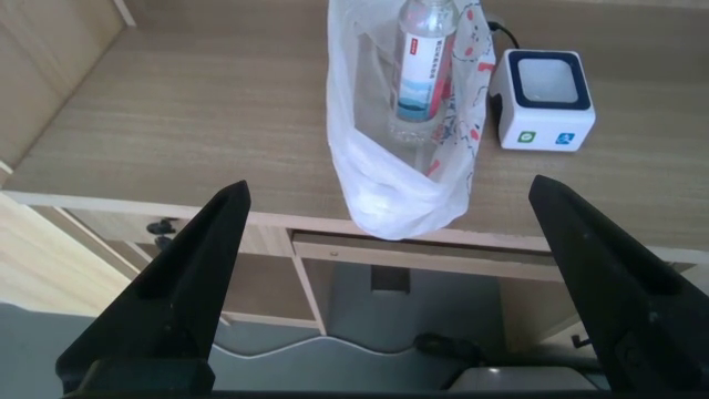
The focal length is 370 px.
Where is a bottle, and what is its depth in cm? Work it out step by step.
Position in the image: (414, 50)
Edges: (394, 67), (448, 75)
Apparent span = √((448 - 394)² + (75 - 67)²) = 55 px
True span ≈ 5.3 cm
Distance from the camera = focal length × true span / apparent span = 370 × 5.3 / 55 = 35.7 cm
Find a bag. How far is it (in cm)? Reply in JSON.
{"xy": [404, 201], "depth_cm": 29.8}
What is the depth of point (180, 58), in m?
0.53
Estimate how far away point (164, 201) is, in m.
0.40
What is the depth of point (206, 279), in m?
0.09
